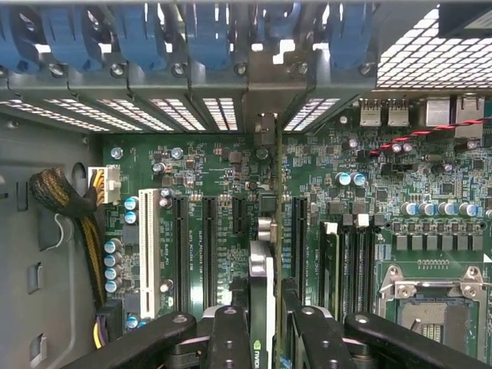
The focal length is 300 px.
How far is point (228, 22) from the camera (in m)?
0.091
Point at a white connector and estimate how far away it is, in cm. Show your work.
Position in the image: (147, 196)
Edge pixels: (140, 254), (159, 253)
Apparent size = sqrt((159 - 140)**2 + (254 - 253)**2) = 19 px
Physical size ~ 1.2 cm
Distance from the camera = focal length * physical size / apparent size = 300 * 1.2 / 19 = 18.9 cm
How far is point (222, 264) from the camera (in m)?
0.212
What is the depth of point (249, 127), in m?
0.182
